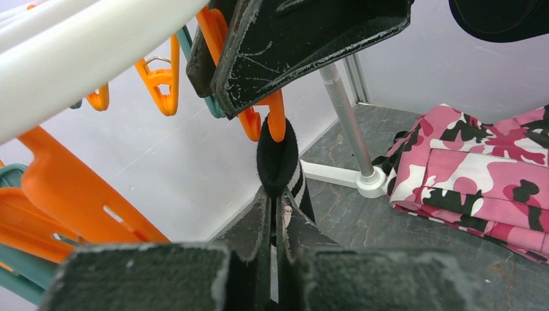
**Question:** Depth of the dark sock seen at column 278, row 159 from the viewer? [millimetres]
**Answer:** 133 millimetres

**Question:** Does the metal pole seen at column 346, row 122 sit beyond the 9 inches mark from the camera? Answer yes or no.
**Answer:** Yes

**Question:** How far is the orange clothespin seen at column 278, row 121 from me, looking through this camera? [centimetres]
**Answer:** 12.5 centimetres

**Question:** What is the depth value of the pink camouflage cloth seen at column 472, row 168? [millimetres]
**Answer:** 405 millimetres

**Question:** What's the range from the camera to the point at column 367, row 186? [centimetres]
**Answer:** 51.5 centimetres

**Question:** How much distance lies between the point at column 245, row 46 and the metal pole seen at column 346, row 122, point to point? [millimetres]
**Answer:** 364 millimetres

